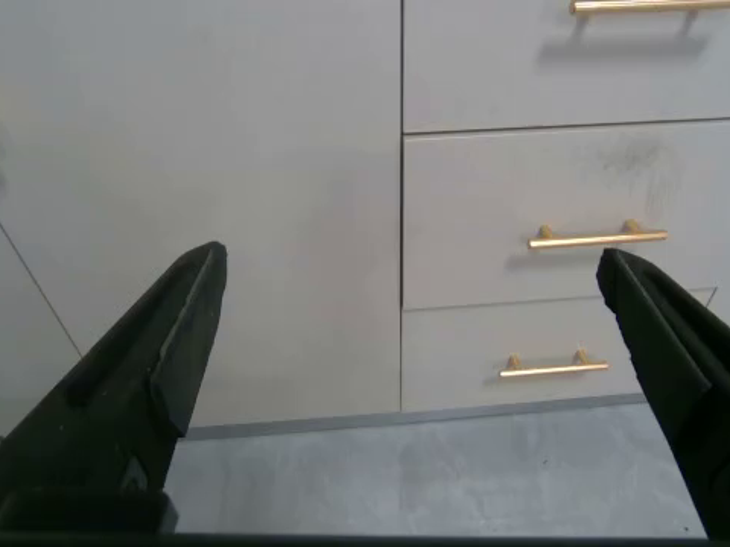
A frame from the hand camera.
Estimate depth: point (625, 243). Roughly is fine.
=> 62 cm.
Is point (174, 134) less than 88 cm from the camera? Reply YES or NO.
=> YES.
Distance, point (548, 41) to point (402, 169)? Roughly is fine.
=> 20 cm.
